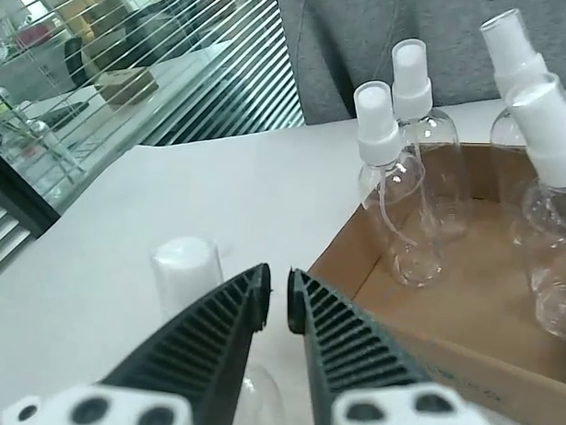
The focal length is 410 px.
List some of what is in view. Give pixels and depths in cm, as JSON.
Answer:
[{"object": "box", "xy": [480, 297], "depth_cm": 30.0}]

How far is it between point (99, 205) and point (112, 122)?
25.3 centimetres

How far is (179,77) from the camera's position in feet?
3.27

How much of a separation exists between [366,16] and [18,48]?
59.6 centimetres

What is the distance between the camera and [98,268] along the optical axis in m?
0.54

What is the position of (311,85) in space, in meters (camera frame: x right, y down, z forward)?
(0.038, -0.172, 0.560)

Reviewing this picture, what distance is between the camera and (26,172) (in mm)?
721

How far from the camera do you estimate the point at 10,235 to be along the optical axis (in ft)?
2.23

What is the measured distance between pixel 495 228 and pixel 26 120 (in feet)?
2.45

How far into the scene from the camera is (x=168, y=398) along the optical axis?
7.4cm

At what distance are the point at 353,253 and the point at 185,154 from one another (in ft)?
1.49

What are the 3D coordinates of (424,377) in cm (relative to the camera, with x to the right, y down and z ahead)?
(2.8, 3.3, 8.3)

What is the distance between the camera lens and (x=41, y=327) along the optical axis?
48.9cm

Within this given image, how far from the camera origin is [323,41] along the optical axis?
51.0 centimetres

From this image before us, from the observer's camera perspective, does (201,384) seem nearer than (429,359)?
Yes

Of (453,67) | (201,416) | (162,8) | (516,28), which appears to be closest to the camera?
(201,416)

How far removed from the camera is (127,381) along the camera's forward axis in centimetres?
8.5

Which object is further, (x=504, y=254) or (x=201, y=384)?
(x=504, y=254)
